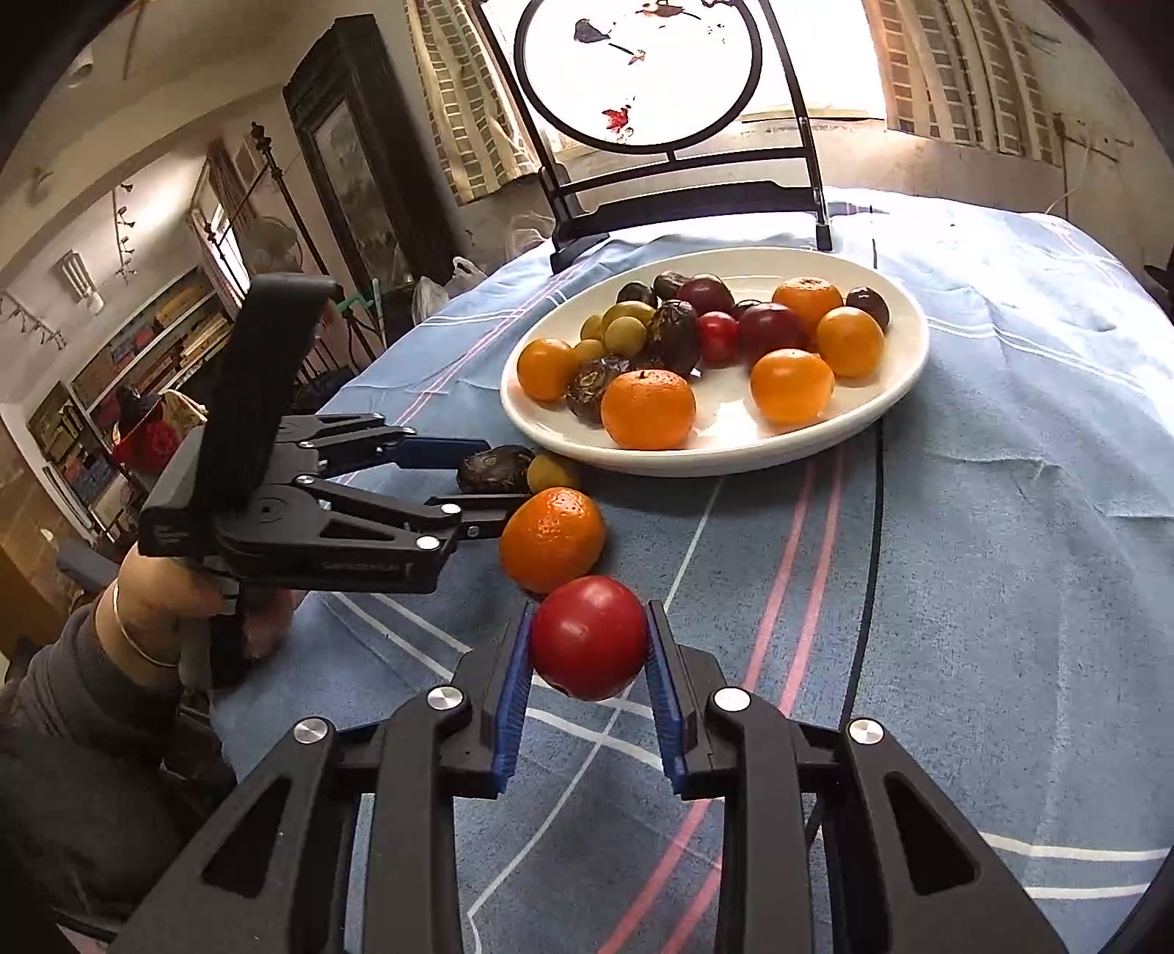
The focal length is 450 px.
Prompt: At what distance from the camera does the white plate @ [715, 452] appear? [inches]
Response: About 6.2 in from the camera.

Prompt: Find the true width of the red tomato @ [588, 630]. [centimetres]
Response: Probably around 3.0 cm.

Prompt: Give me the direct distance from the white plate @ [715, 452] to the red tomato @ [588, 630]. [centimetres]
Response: approx 8.5 cm

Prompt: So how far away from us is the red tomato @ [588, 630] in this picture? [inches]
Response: It's roughly 4.1 in from the lens.

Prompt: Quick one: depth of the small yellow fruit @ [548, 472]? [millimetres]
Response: Roughly 210 mm.

